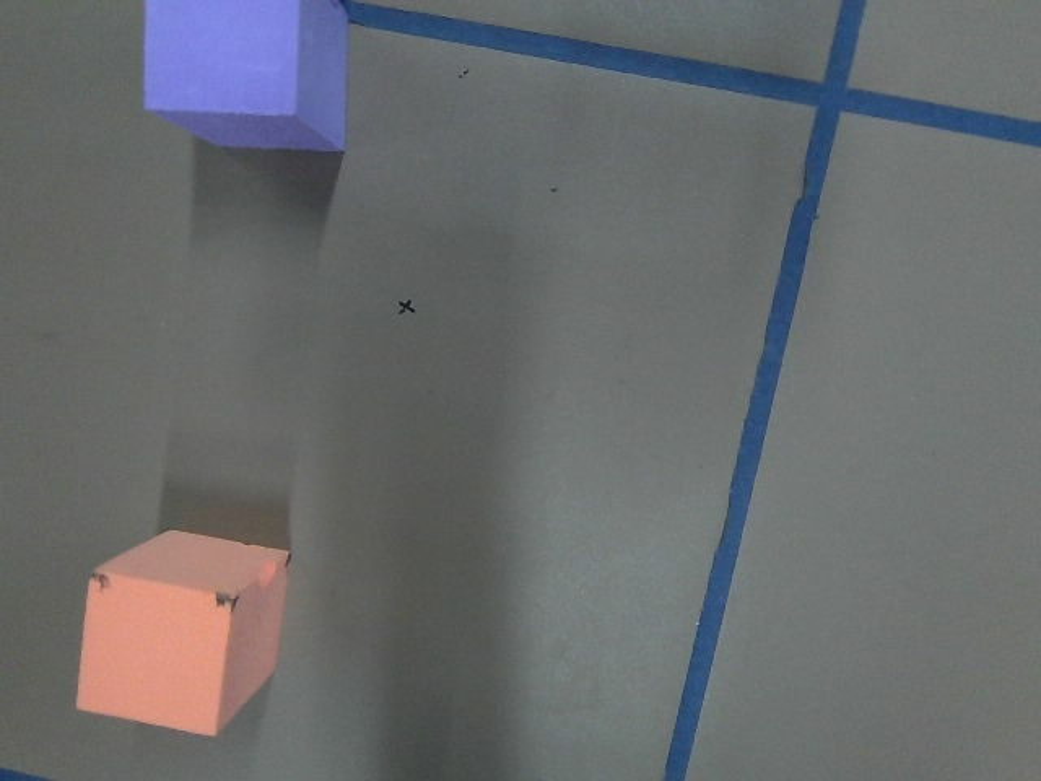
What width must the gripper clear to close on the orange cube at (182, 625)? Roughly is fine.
approx. 86mm
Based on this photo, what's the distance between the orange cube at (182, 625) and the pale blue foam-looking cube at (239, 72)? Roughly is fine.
approx. 214mm
